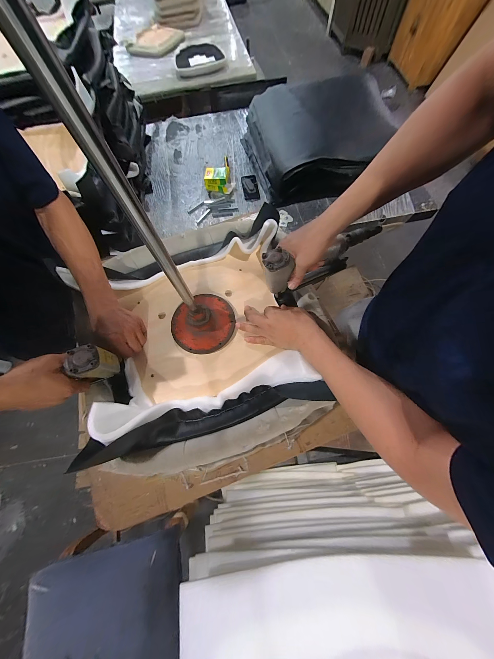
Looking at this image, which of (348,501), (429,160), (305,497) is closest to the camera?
(429,160)

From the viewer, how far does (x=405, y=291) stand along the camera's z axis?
0.842ft

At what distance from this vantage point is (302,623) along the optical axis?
409mm

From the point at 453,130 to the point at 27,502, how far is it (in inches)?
88.87

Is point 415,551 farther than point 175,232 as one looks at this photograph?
No

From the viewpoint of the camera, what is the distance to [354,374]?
35.2 cm

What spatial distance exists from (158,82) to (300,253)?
7.853 feet

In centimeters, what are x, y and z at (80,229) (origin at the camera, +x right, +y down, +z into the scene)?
(-34.6, -20.9, 45.7)

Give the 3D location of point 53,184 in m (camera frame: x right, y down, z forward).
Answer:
(-0.400, -0.300, 0.455)

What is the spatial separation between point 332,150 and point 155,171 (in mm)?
919

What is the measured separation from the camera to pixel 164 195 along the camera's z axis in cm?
114.8

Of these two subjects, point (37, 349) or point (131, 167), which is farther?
point (131, 167)

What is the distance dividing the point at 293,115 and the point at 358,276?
952 millimetres

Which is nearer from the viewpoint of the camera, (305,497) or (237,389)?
(237,389)

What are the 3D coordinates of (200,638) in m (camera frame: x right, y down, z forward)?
(-0.082, 0.553, 0.393)

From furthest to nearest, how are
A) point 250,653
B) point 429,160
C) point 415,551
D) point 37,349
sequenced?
point 37,349, point 415,551, point 250,653, point 429,160

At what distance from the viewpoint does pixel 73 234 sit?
1.467 feet

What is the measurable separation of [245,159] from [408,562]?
165.5 centimetres

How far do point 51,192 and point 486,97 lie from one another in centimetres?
70.1

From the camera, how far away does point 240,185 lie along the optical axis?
1142 mm

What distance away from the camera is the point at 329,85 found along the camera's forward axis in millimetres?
1063

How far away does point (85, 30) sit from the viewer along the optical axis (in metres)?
0.839

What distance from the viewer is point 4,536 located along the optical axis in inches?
48.82
